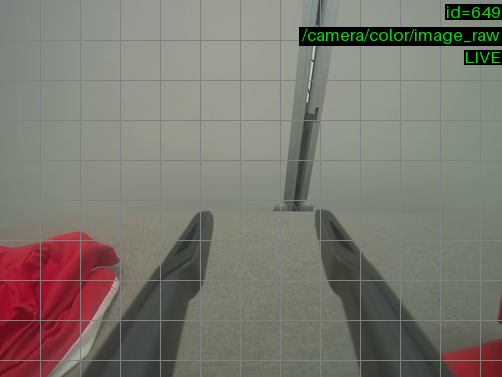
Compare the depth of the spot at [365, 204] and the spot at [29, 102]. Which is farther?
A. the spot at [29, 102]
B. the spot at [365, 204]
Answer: B.
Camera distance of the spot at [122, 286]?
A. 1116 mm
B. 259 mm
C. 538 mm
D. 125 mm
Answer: B.
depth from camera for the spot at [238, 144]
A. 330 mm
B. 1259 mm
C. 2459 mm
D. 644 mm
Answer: D.
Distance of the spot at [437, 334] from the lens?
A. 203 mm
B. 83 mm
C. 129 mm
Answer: A.
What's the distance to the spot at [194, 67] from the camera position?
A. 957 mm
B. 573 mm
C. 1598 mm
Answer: B.
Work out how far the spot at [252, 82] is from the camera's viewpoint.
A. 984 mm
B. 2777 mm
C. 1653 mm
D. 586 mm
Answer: D.
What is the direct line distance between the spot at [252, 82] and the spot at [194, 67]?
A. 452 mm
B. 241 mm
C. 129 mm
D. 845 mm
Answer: C.
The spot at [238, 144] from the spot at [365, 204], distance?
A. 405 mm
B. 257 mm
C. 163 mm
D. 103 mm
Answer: A.
